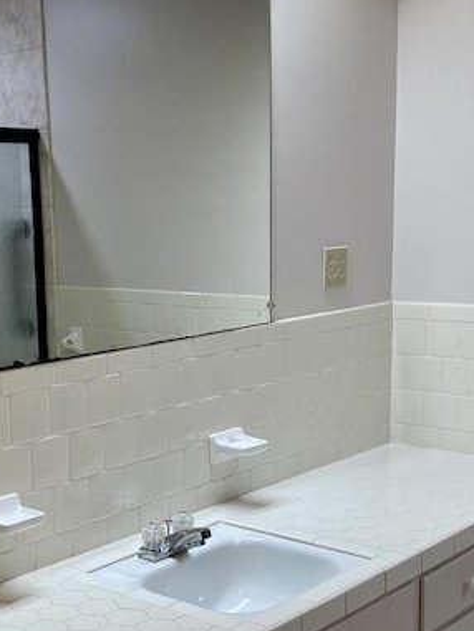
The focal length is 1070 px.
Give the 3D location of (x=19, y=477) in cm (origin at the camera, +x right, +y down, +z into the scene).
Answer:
(-45, 33, 214)

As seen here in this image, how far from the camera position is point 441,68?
127 inches

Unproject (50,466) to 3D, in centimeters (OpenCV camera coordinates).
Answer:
(-39, 32, 222)

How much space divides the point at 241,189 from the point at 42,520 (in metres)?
1.06

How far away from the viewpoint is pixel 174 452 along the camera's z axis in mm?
2553

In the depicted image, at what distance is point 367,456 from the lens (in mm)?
3237

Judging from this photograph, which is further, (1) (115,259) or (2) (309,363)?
(2) (309,363)

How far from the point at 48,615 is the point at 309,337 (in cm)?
128

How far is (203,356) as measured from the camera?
8.63 feet

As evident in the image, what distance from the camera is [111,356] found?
2373 mm

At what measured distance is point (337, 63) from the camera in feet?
10.0

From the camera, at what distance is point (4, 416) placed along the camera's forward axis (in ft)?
6.91

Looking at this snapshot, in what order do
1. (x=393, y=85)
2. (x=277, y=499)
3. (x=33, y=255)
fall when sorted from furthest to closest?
(x=393, y=85) → (x=277, y=499) → (x=33, y=255)

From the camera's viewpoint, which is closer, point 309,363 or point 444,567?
point 444,567

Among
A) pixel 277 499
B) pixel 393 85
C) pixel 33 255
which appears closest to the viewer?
pixel 33 255

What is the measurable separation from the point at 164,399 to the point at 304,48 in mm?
1048

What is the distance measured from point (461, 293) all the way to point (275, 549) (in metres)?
1.15

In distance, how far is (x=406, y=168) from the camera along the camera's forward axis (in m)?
3.32

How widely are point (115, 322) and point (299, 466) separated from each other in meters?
0.85

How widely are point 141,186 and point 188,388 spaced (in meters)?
0.49

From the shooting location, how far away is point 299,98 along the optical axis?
293 cm

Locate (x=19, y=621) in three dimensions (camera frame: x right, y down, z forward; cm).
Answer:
(-41, 57, 193)

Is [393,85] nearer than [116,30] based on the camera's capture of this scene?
No
